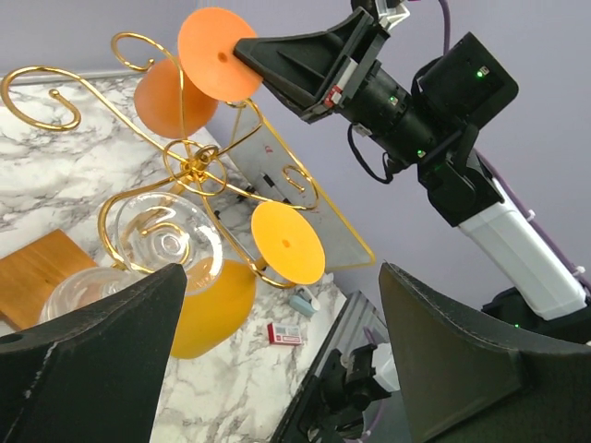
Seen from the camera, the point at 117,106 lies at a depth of 0.72m.
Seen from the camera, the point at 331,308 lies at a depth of 0.84m.
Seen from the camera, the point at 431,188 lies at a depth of 0.36m.
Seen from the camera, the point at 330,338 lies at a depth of 0.78m.
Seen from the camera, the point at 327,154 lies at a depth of 0.82m.
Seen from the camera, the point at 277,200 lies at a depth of 0.76m.
